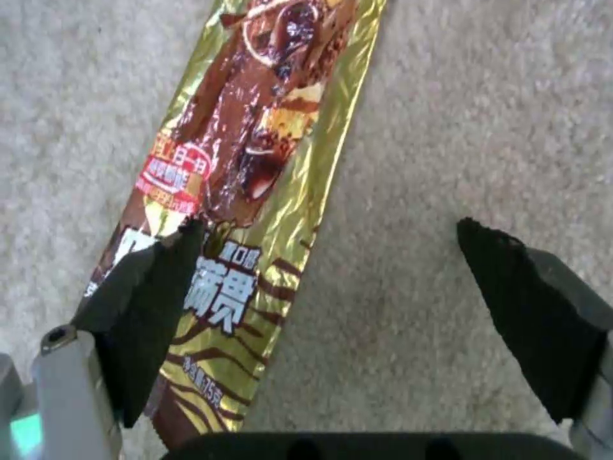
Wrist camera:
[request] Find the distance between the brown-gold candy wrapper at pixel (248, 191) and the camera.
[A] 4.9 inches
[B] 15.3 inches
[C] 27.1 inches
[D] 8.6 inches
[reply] [A] 4.9 inches
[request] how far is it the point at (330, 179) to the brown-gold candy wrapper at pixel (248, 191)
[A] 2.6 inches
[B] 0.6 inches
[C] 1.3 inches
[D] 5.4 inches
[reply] [C] 1.3 inches
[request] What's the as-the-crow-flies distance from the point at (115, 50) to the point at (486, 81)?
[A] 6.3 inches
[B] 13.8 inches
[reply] [A] 6.3 inches
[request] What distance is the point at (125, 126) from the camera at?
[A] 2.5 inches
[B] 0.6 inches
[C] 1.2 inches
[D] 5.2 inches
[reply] [D] 5.2 inches
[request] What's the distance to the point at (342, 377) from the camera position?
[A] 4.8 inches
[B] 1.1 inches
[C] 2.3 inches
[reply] [A] 4.8 inches
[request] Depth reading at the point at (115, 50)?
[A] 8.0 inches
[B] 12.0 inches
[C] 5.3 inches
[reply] [C] 5.3 inches
